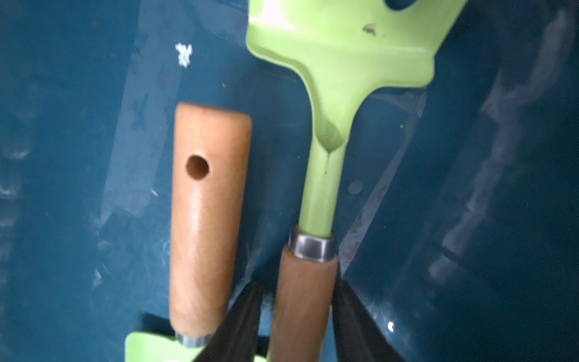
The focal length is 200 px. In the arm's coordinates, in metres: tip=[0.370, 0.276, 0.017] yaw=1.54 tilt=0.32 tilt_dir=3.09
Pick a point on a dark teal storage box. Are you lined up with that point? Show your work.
Dark teal storage box: pixel (78, 156)
Going straight down, the gripper lands at: (292, 295)
Error right in the image ≈ -0.091 m
Error up in the image ≈ 0.060 m
Image right, in the arm's axes = (cos(yaw), sin(yaw)) = (cos(1.54), sin(1.54)) = (0.031, 1.000)
Image up, in the arm's axes = (-sin(yaw), cos(yaw)) = (-1.000, 0.031)
Move = error right × image right + error up × image up = -0.091 × (0.031, 1.000) + 0.060 × (-1.000, 0.031) = (-0.063, -0.089) m
New position = tip + move = (0.370, 0.276) + (-0.063, -0.089) = (0.307, 0.187) m
Distance to move = √((-0.063)² + (-0.089)²) = 0.109 m
Lined up (within 0.02 m)? 0.109 ≥ 0.02, so no
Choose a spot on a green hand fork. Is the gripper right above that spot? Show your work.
Green hand fork: pixel (206, 203)
Going straight down, the gripper lands at: (292, 295)
Error right in the image ≈ -0.026 m
Error up in the image ≈ 0.048 m
Image right, in the arm's axes = (cos(yaw), sin(yaw)) = (cos(1.54), sin(1.54)) = (0.031, 1.000)
Image up, in the arm's axes = (-sin(yaw), cos(yaw)) = (-1.000, 0.031)
Move = error right × image right + error up × image up = -0.026 × (0.031, 1.000) + 0.048 × (-1.000, 0.031) = (-0.049, -0.025) m
New position = tip + move = (0.370, 0.276) + (-0.049, -0.025) = (0.321, 0.251) m
Distance to move = √((-0.049)² + (-0.025)²) = 0.055 m
Lined up (within 0.02 m)? 0.055 ≥ 0.02, so no
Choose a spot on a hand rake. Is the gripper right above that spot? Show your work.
Hand rake: pixel (338, 62)
Going straight down, the gripper lands at: (292, 295)
Error right in the image ≈ 0.016 m
Error up in the image ≈ 0.093 m
Image right, in the arm's axes = (cos(yaw), sin(yaw)) = (cos(1.54), sin(1.54)) = (0.031, 1.000)
Image up, in the arm's axes = (-sin(yaw), cos(yaw)) = (-1.000, 0.031)
Move = error right × image right + error up × image up = 0.016 × (0.031, 1.000) + 0.093 × (-1.000, 0.031) = (-0.093, 0.019) m
New position = tip + move = (0.370, 0.276) + (-0.093, 0.019) = (0.277, 0.295) m
Distance to move = √((-0.093)² + 0.019²) = 0.095 m
Lined up (within 0.02 m)? 0.095 ≥ 0.02, so no
